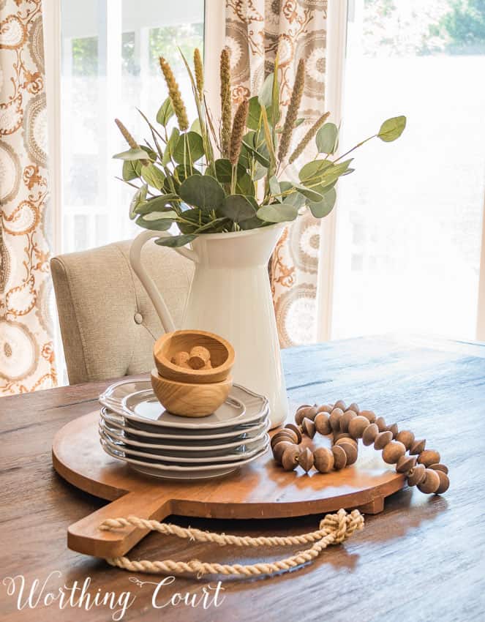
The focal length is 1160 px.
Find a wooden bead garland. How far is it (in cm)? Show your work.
Pixel: (348, 446)
Opposite edges: (279, 430), (446, 467)
Size in pixels = sqrt((446 - 279)^2 + (467 - 430)^2) = 171 px
Real size: about 21.6 cm
Distance = focal length * real size / size in pixels = 1160 * 21.6 / 171 = 146.5 cm
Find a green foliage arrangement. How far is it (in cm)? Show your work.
Pixel: (232, 161)
Opposite edges: (123, 174), (401, 132)
Size in pixels = sqrt((401 - 123)^2 + (174 - 132)^2) = 281 px
Real size: about 37.8 cm
Distance = focal length * real size / size in pixels = 1160 * 37.8 / 281 = 156.0 cm
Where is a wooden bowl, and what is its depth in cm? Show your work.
Pixel: (190, 395)
Opposite edges: (154, 391), (226, 398)
Size in pixels = sqrt((226 - 154)^2 + (398 - 391)^2) = 72 px
Real size: about 8.7 cm
Distance = focal length * real size / size in pixels = 1160 * 8.7 / 72 = 140.2 cm
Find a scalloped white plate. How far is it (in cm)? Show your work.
Pixel: (184, 443)
Opposite edges: (99, 426), (259, 440)
Size in pixels = sqrt((259 - 99)^2 + (440 - 426)^2) = 161 px
Real size: about 19.1 cm
Distance = focal length * real size / size in pixels = 1160 * 19.1 / 161 = 137.6 cm
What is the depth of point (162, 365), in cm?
139.2
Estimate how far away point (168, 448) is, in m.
1.36
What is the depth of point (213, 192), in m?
1.47
